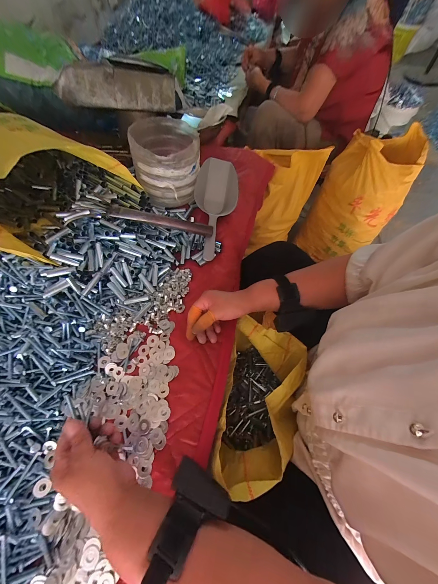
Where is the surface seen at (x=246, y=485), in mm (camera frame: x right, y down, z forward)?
(40, 285, 323)

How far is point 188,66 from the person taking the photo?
0.81 m

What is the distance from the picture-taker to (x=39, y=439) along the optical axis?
0.34 metres

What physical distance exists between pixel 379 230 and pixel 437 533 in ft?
2.90

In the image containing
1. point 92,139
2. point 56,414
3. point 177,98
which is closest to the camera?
point 56,414

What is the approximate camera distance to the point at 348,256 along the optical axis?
38.4 centimetres

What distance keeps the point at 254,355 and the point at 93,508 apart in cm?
41.7

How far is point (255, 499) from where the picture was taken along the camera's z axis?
307 mm

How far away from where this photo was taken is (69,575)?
0.891 feet

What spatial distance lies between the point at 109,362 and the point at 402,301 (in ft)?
1.46

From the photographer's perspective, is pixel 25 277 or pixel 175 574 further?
pixel 25 277

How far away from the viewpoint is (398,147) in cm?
71.4

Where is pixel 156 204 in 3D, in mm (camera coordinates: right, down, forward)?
(-156, -220, 552)

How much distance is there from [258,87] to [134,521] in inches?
49.23

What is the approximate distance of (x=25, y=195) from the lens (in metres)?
0.52

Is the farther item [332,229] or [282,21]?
[282,21]

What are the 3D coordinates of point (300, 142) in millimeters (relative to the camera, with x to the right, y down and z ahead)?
(350, -641, 945)

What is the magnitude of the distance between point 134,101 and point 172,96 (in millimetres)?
98

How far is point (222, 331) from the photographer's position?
437 mm

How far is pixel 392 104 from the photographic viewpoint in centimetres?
131.2

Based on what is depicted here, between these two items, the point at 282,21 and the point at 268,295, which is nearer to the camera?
the point at 268,295

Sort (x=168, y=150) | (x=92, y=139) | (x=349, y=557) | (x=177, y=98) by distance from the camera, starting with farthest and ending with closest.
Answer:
(x=92, y=139)
(x=177, y=98)
(x=168, y=150)
(x=349, y=557)

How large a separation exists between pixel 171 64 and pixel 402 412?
98.6cm
